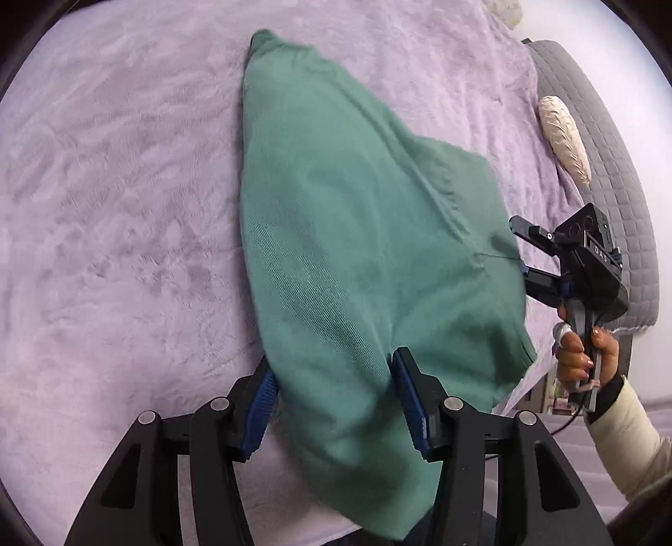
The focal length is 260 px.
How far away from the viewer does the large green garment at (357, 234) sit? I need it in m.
0.130 m
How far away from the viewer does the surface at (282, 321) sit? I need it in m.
0.109 m
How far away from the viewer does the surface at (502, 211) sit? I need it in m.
0.237 m
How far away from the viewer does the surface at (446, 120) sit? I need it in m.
0.285 m
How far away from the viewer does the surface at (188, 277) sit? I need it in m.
0.112 m
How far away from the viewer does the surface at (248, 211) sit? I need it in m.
0.115 m
